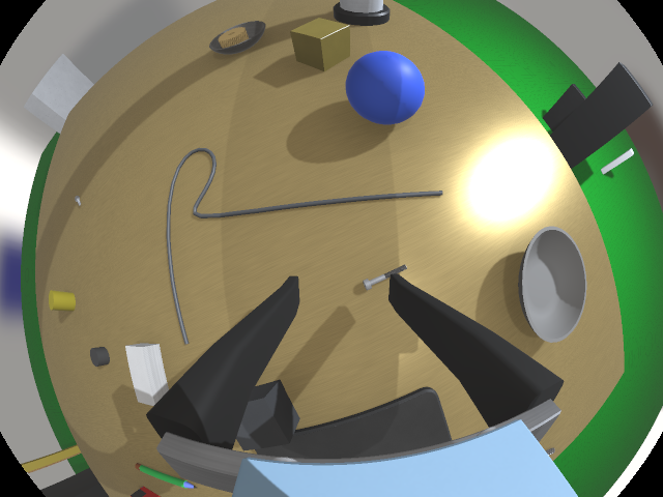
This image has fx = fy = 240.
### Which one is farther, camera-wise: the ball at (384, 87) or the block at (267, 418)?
ball

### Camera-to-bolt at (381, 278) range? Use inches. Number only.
6.3

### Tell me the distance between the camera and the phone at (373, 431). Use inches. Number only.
5.3

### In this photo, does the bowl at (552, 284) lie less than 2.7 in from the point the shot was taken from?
No

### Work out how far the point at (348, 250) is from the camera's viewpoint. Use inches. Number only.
6.7

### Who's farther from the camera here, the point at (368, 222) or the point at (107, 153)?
point at (107, 153)

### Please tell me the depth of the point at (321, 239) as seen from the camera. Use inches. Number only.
6.9

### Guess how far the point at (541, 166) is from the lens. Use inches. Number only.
6.9

